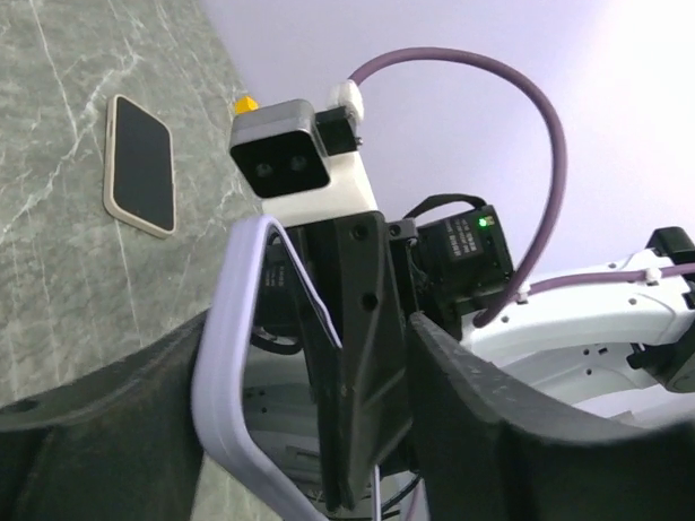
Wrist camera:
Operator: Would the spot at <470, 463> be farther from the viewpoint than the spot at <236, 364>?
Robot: No
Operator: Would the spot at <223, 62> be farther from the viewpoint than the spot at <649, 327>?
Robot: Yes
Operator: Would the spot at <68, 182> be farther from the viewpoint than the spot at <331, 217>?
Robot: Yes
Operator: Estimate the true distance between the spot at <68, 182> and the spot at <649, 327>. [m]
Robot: 0.475 metres
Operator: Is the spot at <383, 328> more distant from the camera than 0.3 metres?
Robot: No
